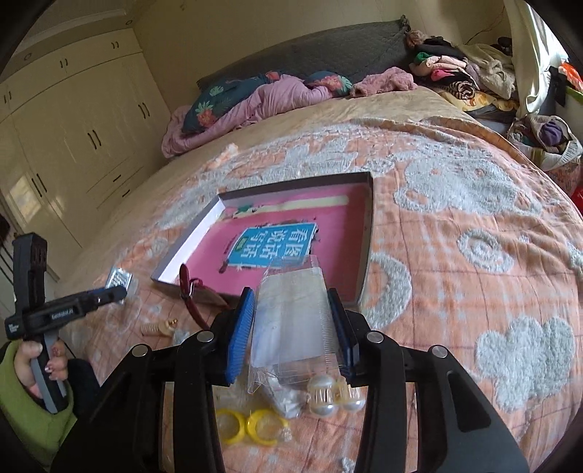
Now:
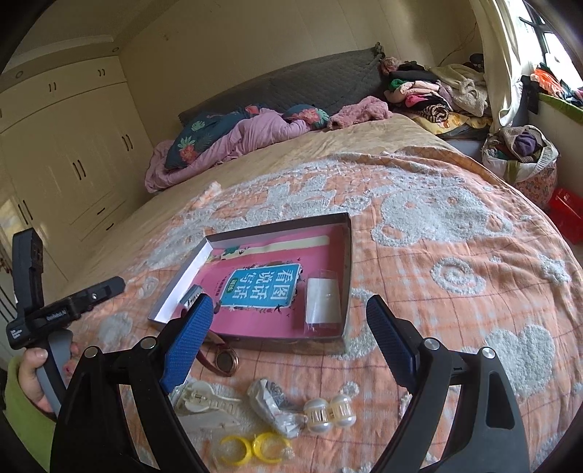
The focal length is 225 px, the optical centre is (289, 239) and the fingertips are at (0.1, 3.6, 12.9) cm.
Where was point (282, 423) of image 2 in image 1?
[281, 400]
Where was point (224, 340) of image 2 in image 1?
[226, 301]
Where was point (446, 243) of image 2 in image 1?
[473, 214]
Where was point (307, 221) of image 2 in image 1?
[325, 179]
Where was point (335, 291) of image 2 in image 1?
[352, 254]
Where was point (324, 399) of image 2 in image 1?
[331, 377]
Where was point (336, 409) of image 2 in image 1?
[343, 390]
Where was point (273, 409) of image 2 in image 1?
[273, 383]
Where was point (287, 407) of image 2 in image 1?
[289, 382]
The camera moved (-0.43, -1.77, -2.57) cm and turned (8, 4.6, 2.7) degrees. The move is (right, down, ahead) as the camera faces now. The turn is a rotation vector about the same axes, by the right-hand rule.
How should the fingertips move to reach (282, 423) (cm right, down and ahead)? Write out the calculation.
Match in image 1: (281, 400)
Lens distortion: too large to triangulate
Estimated depth ≈ 15.0 cm
Right of the camera ≈ -0.7 cm
Down from the camera ≈ 16.6 cm
From the fingertips = (right, down, depth) − fingertips = (-0.7, 16.6, 15.0) − (0.1, 3.6, 12.9) = (-0.8, 13.0, 2.1) cm
Would closing now pinch that exact spot? no
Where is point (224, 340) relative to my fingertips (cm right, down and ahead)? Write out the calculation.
Match in image 1: (226, 301)
Lens distortion: too large to triangulate
Estimated depth ≈ 24.0 cm
Right of the camera ≈ -7.8 cm
Down from the camera ≈ 12.1 cm
From the fingertips = (right, down, depth) − fingertips = (-7.8, 12.1, 24.0) − (0.1, 3.6, 12.9) = (-7.9, 8.5, 11.1) cm
Would closing now pinch that exact spot? no
